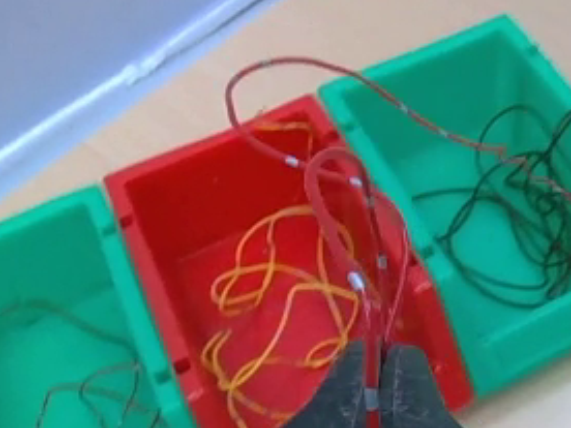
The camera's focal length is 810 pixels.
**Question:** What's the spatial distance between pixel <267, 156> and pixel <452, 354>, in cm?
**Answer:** 15.1 centimetres

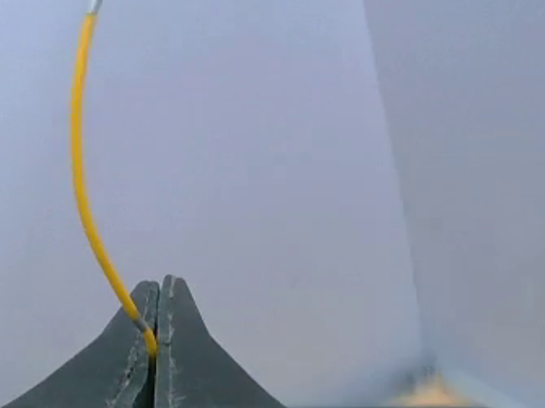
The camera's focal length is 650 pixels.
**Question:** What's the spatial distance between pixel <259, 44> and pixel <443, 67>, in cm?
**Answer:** 17.7 centimetres

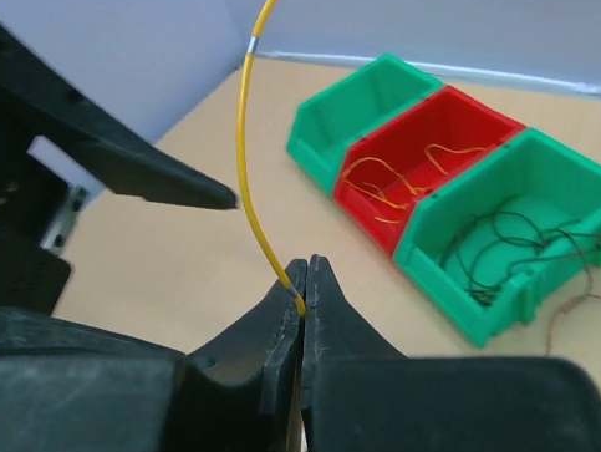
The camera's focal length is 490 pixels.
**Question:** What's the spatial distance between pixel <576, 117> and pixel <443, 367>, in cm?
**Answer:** 62.9 centimetres

